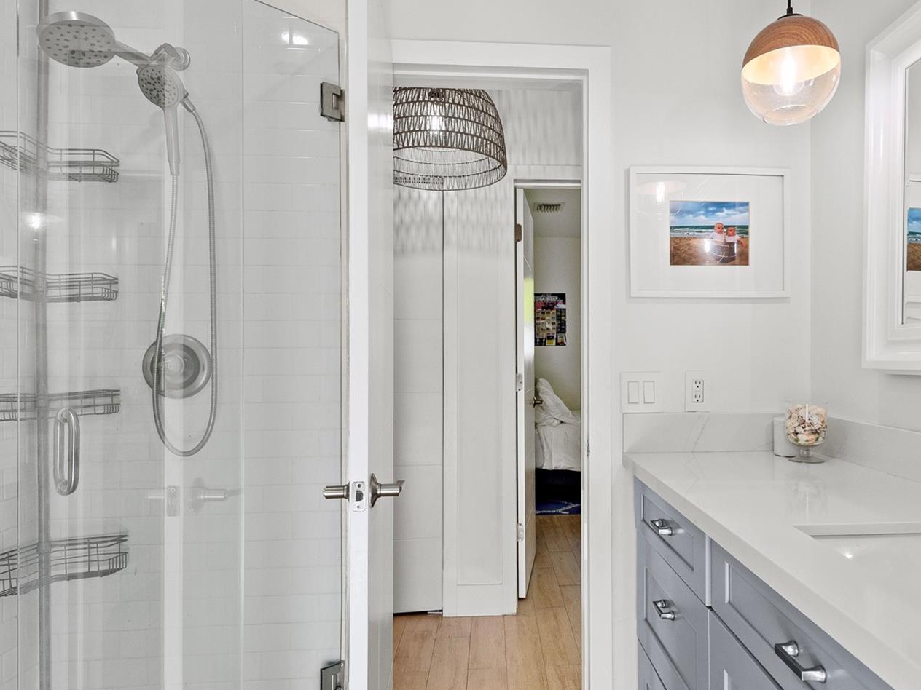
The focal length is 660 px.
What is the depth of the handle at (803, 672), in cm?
87.5
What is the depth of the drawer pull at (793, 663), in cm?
87.5
